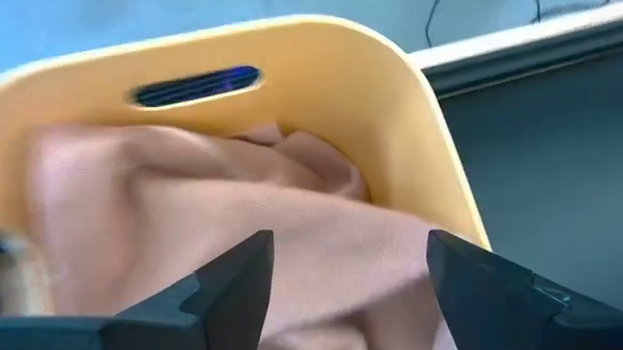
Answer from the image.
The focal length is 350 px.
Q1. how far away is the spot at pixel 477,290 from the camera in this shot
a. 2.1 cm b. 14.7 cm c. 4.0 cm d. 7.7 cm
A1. d

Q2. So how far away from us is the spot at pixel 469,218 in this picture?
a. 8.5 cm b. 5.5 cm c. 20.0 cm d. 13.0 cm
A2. d

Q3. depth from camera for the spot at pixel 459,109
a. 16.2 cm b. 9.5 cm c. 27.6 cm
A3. c

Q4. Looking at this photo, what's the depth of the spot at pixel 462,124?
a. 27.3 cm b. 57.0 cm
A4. a

